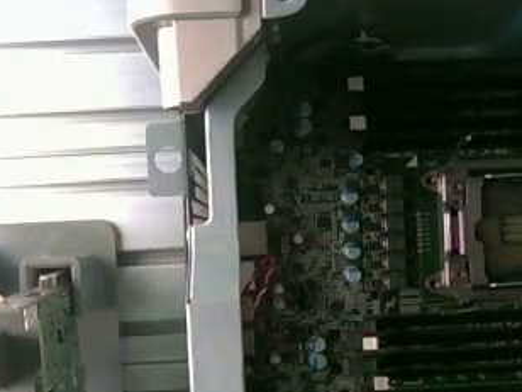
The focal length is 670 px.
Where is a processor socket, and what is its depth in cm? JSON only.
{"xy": [521, 224], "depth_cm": 35.9}
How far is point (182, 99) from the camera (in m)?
0.211
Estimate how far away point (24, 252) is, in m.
0.371
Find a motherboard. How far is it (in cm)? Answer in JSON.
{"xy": [505, 280], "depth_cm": 35.9}
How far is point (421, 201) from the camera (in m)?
0.360
